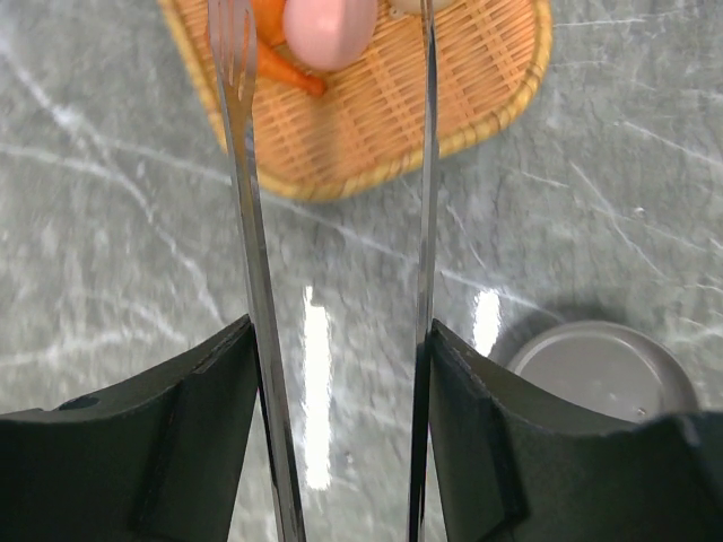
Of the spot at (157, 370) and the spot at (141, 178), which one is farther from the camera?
The spot at (141, 178)
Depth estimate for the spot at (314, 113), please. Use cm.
25.9 centimetres
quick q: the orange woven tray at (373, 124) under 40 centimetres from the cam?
Yes
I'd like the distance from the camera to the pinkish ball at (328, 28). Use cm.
22.6 centimetres
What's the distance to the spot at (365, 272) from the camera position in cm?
28.2 centimetres
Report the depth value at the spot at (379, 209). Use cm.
27.8 centimetres
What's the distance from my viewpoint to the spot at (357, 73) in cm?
25.9 centimetres
